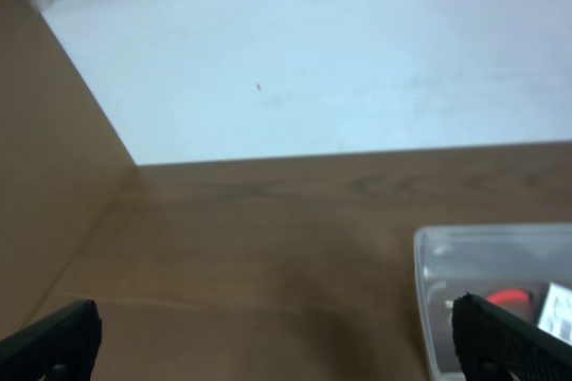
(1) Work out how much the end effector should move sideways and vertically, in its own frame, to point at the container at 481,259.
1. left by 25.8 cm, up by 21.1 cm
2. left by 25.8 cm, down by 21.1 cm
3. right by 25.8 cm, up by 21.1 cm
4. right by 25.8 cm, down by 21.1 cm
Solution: 4. right by 25.8 cm, down by 21.1 cm
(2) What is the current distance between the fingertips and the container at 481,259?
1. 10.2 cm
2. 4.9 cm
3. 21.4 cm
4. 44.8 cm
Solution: 4. 44.8 cm
